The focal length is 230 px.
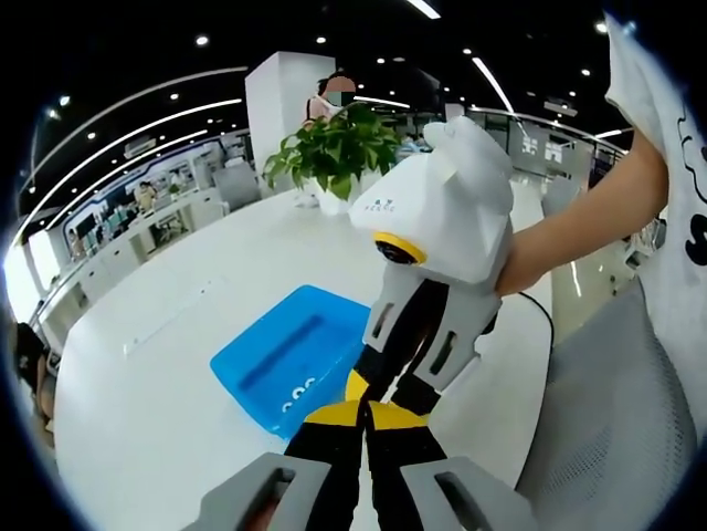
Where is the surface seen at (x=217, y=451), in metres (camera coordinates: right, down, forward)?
(-0.163, 0.179, 0.167)

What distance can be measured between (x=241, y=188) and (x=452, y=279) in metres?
2.455

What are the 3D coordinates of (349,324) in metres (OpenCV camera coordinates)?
(-0.022, 0.048, 0.300)

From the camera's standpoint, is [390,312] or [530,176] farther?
[530,176]

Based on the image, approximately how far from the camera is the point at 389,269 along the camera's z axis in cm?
17.3

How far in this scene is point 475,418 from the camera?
0.638 ft

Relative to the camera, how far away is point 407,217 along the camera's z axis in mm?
93

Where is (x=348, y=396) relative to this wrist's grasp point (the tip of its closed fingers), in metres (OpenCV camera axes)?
(-0.017, 0.025, 0.050)

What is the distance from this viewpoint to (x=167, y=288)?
17.32 inches

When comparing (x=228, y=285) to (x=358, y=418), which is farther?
(x=228, y=285)

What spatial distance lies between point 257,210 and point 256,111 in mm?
2588

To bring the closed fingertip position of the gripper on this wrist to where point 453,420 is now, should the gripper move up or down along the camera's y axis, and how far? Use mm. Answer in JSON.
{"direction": "down", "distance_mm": 77}

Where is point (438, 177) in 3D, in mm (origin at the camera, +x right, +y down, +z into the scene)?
(31, -48, 90)

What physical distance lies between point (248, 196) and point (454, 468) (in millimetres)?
2500

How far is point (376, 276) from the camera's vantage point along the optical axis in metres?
0.411

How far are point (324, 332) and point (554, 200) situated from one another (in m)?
1.167

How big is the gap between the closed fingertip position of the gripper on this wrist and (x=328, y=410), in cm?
3.0

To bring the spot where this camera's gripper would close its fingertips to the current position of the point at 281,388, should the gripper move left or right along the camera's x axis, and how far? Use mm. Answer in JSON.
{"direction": "left", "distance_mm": 102}

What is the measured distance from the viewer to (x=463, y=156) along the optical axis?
0.081 meters

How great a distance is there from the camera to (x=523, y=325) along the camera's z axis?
285mm

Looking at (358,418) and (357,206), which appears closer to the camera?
(358,418)

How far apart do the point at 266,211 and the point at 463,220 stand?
887 mm

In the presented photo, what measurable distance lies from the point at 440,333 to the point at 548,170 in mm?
6517

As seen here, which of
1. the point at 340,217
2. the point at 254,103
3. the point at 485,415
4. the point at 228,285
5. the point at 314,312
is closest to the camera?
the point at 485,415

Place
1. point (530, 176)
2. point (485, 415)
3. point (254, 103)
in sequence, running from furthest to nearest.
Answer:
1. point (530, 176)
2. point (254, 103)
3. point (485, 415)

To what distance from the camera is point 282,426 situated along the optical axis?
6.36 inches

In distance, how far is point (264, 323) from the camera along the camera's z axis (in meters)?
0.265
